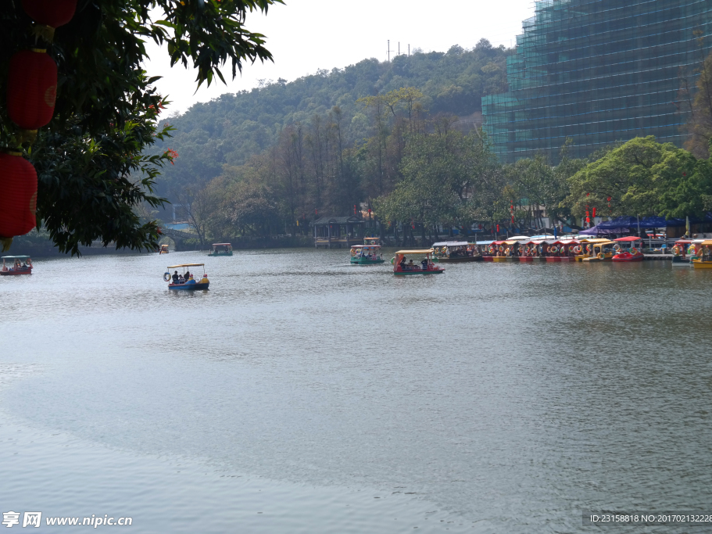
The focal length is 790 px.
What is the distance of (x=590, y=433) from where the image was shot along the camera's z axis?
1817 centimetres

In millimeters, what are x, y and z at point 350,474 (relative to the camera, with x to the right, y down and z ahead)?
(-111, 4236, 16159)

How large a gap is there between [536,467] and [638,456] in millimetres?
2243

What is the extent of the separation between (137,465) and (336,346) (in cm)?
1556

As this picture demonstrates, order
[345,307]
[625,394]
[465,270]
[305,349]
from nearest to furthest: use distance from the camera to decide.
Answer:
[625,394] → [305,349] → [345,307] → [465,270]

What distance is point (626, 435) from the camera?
58.7ft

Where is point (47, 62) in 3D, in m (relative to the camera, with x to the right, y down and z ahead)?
(-2.54, -1.68, 6.56)

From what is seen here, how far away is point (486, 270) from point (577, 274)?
9.85 m

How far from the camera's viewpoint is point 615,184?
79.3 meters

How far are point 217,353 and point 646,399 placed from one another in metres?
16.9

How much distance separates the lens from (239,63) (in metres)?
8.14

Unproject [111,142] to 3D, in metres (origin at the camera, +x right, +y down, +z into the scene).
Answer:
(-3.73, -1.90, 12.16)

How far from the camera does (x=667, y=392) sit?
865 inches

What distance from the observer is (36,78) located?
647 centimetres

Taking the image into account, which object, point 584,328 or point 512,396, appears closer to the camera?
point 512,396

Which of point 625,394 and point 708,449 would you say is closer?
point 708,449

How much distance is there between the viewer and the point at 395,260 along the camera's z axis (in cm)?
6965

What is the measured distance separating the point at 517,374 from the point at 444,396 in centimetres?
379

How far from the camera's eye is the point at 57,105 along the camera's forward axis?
746cm

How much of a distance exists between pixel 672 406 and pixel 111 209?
15498 mm

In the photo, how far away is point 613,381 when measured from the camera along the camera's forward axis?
931 inches

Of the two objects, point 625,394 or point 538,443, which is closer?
point 538,443

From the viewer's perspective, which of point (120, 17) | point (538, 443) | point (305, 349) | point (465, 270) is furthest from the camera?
point (465, 270)
